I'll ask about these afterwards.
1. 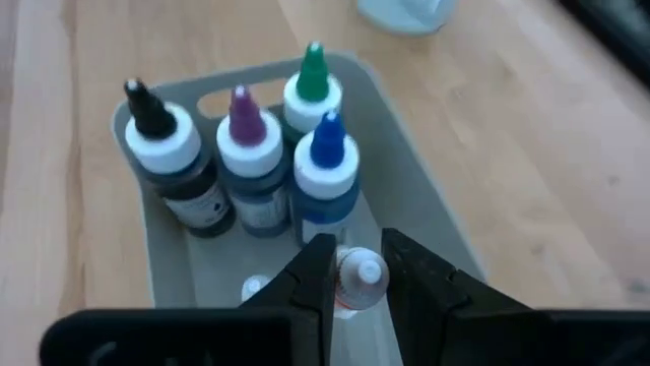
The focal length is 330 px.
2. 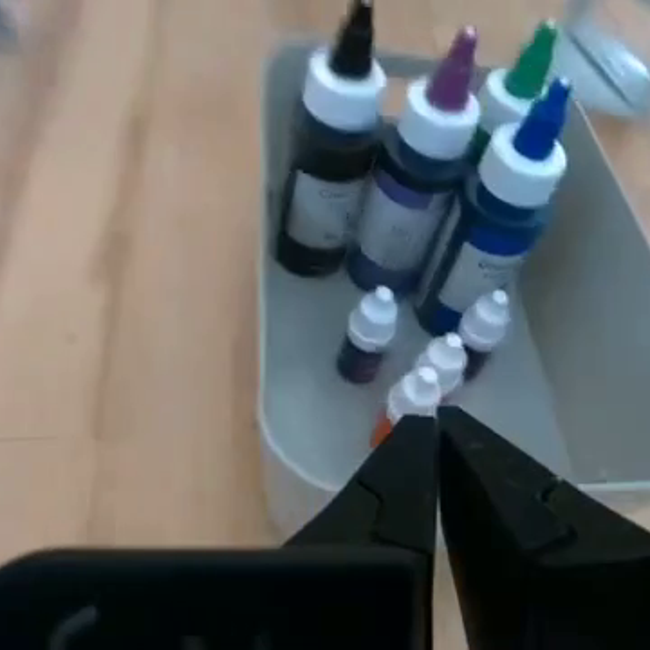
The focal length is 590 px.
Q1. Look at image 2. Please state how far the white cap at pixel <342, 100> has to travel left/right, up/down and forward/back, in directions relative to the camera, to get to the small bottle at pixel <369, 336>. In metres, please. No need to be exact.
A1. 0.01 right, 0.08 down, 0.02 forward

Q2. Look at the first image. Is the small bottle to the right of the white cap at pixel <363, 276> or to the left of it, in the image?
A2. left

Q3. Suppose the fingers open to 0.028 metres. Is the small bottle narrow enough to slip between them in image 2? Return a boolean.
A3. true

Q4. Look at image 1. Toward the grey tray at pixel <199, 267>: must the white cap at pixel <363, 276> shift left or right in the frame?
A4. left

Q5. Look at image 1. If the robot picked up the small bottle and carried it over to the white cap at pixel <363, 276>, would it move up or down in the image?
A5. down

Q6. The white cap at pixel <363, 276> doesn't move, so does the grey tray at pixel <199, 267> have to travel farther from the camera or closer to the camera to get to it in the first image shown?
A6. closer

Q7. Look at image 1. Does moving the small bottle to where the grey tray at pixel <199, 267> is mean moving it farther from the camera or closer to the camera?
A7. farther

